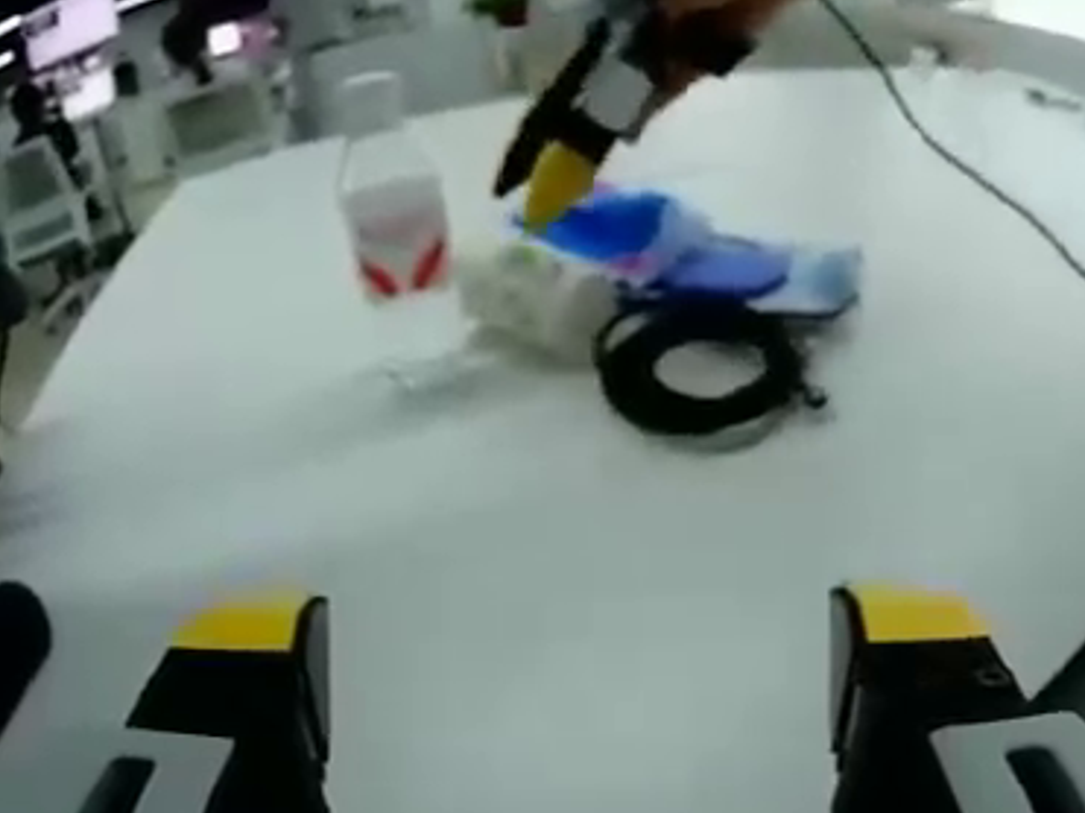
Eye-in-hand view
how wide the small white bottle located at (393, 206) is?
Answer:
0.053 m
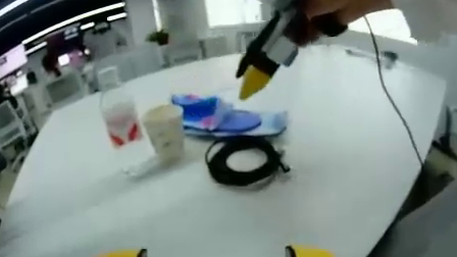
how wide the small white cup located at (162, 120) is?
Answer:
0.056 m
